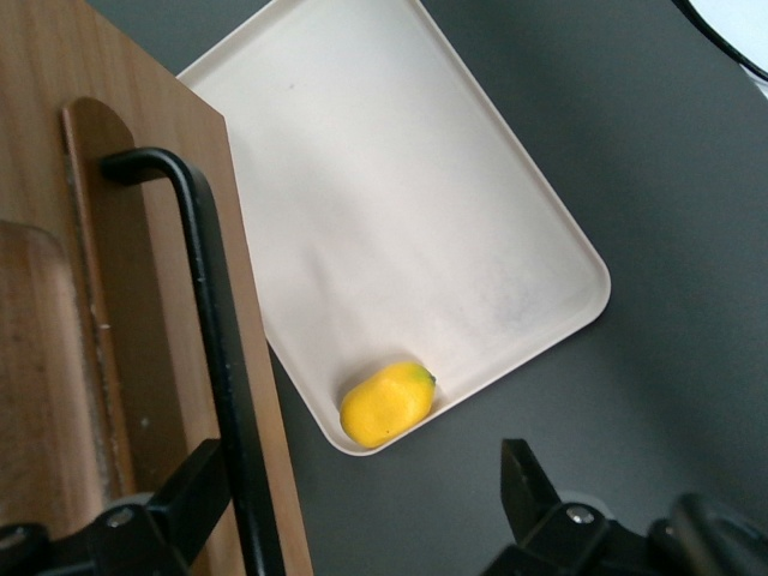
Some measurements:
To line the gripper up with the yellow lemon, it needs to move 0.9 cm right.
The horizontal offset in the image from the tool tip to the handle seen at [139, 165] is 7.0 cm left.
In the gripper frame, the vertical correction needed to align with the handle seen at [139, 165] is 9.3 cm up.
